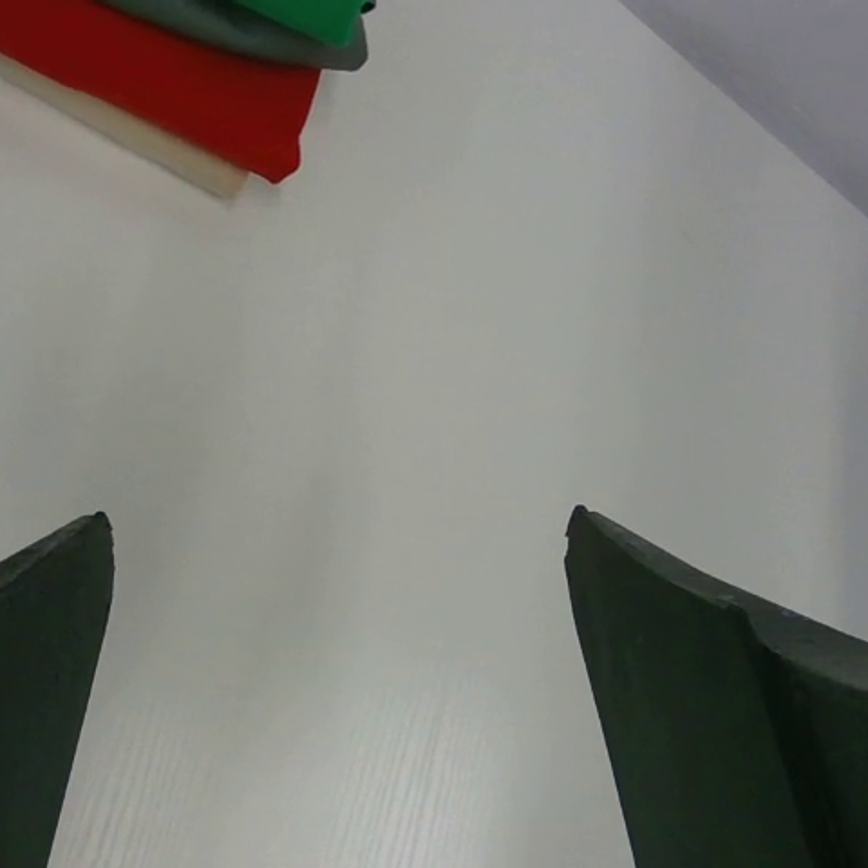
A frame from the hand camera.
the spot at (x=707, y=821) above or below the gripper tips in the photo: Below
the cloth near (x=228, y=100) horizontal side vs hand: Left
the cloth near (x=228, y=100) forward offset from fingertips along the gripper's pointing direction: 9.2 inches
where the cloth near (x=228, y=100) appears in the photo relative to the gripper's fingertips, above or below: Above
